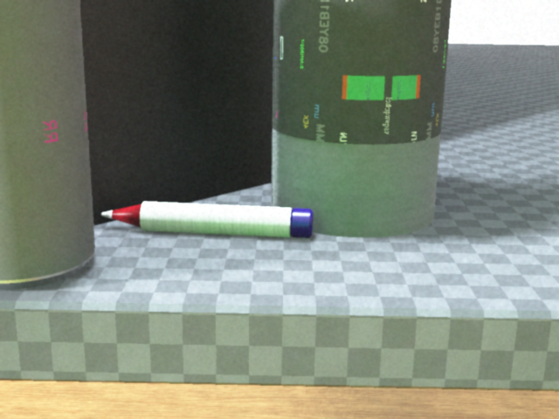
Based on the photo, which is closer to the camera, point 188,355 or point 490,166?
point 188,355

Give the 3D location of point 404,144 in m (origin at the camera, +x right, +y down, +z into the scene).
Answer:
(0.051, -0.027, 0.300)

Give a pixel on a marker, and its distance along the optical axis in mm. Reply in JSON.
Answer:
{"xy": [217, 219], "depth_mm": 302}

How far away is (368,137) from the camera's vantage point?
0.295m

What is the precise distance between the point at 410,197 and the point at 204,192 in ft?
0.342

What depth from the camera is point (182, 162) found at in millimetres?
344

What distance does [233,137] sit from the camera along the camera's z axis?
14.31 inches

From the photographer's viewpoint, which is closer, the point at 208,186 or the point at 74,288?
the point at 74,288

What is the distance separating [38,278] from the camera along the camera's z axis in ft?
0.817

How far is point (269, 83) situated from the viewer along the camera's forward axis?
37.3 cm

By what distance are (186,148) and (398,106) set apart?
0.345 feet

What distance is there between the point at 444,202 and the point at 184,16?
0.501 feet

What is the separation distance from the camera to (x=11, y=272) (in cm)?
24.5

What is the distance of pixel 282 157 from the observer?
31.8cm

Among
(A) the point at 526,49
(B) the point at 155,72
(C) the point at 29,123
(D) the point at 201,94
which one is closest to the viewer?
(C) the point at 29,123

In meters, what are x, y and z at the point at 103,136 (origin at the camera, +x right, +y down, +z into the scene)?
(-0.075, -0.031, 0.311)

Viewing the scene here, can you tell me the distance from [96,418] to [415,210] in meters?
1.200

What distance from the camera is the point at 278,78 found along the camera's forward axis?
0.313m
